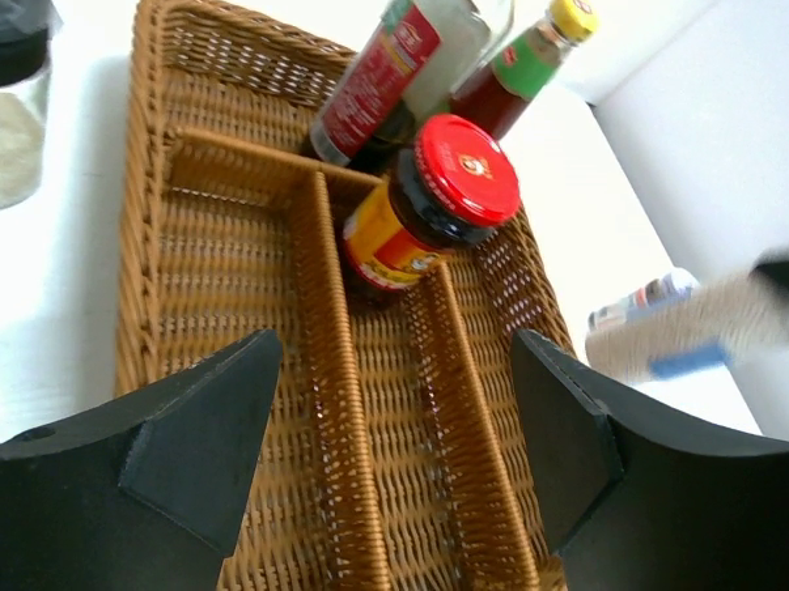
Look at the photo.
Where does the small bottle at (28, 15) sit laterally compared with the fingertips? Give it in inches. 5.7 to the left
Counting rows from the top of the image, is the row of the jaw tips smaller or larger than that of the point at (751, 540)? smaller
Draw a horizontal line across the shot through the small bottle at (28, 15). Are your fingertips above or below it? below
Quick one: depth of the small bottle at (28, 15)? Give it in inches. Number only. 7.8
